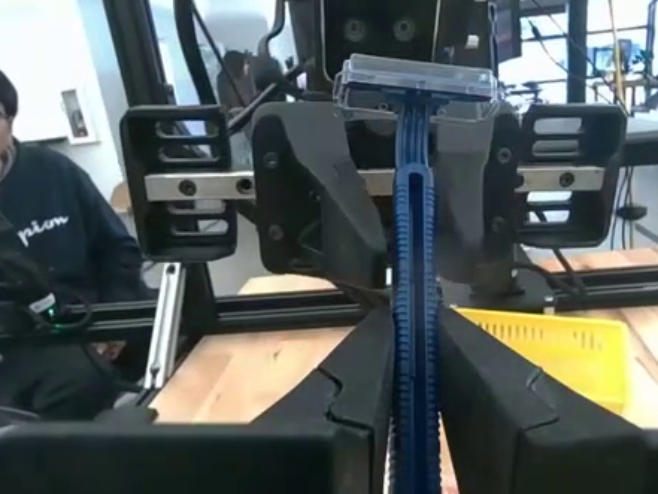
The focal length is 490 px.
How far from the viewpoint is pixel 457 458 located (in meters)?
0.08

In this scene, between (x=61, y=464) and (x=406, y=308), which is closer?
(x=61, y=464)

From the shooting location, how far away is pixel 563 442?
0.160ft

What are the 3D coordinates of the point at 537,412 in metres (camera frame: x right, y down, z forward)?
(0.027, 0.021, 0.059)

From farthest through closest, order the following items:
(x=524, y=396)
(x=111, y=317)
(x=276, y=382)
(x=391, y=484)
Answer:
1. (x=111, y=317)
2. (x=276, y=382)
3. (x=391, y=484)
4. (x=524, y=396)

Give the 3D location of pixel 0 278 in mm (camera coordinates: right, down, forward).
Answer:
(-399, 38, 631)

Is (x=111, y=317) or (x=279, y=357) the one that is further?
(x=111, y=317)

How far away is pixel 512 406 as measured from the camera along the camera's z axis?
2.42 inches

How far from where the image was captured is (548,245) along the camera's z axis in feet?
0.65

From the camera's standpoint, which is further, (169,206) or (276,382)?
(276,382)

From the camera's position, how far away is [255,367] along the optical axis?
521 millimetres

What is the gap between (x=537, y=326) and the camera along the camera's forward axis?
0.42 meters

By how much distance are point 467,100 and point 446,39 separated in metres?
0.07

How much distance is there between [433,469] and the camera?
9.0cm

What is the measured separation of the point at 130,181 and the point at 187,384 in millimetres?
380

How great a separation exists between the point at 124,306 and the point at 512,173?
2.066 feet

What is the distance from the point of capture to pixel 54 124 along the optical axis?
377.2 cm

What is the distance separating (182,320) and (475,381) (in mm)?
564

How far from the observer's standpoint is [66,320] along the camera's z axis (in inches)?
26.42

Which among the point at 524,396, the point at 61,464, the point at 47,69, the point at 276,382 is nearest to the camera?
the point at 61,464

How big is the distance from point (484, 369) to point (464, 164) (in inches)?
3.44

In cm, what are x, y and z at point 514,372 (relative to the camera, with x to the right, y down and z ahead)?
(2.8, 1.9, 7.1)

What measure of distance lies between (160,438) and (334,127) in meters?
0.13
